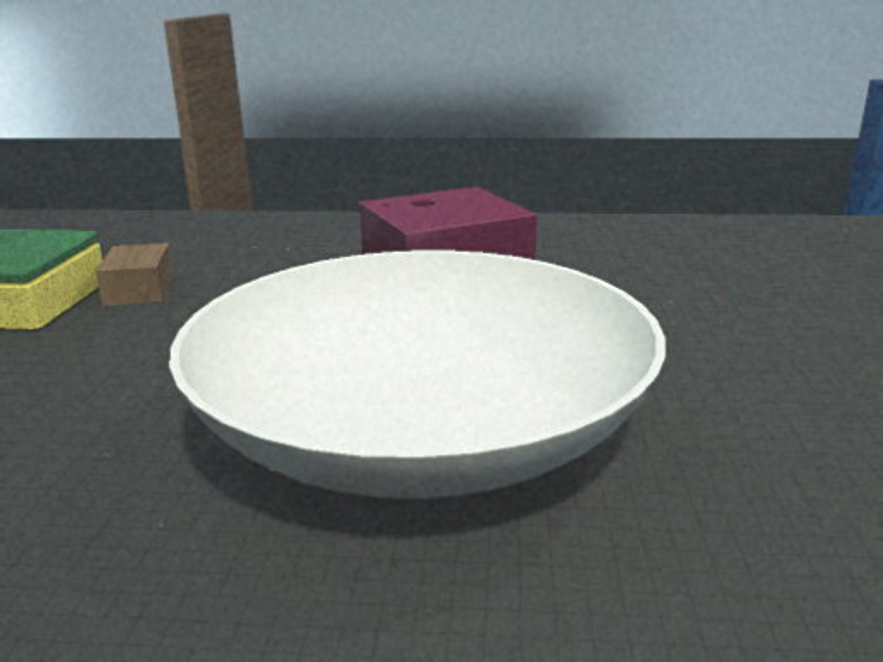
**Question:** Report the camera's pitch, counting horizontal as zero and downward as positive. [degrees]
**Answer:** 24

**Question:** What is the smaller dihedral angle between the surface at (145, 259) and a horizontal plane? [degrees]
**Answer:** 1

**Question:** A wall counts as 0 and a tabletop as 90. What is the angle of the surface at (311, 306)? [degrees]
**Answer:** 36

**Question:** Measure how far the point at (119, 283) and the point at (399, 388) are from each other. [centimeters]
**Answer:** 19.2

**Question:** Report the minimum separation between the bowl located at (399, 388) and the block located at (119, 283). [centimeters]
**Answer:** 11.3

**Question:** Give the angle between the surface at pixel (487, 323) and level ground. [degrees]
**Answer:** 38

